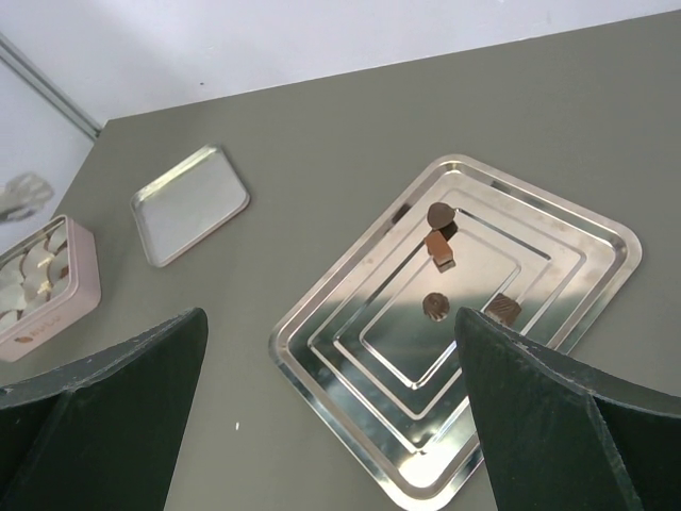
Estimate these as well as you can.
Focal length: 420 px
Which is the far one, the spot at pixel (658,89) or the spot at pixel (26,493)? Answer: The spot at pixel (658,89).
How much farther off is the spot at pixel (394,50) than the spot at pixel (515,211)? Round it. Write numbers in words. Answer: Twenty centimetres.
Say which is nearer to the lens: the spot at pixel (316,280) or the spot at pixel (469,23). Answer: The spot at pixel (316,280).
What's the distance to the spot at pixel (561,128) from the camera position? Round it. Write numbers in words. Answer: Fifty-one centimetres.
